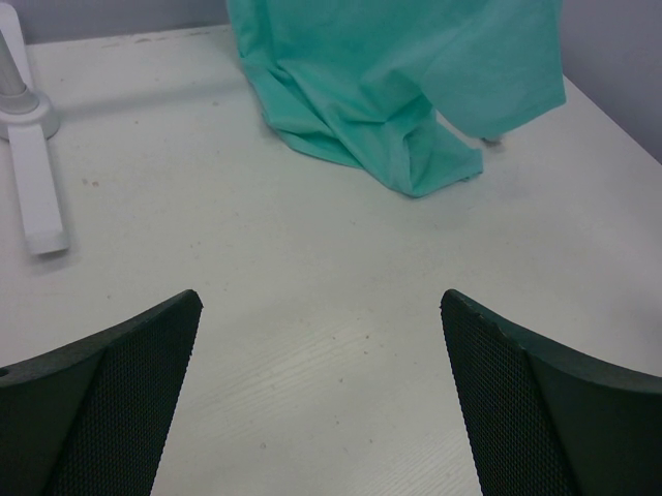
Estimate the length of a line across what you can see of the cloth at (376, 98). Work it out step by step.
Actual span ≈ 34.8 cm
Opposite edges: (259, 98), (564, 98)
Span in pixels = 564 − 259 = 305 px
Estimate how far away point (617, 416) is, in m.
0.061
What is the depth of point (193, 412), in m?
0.327
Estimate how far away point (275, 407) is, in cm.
34.3
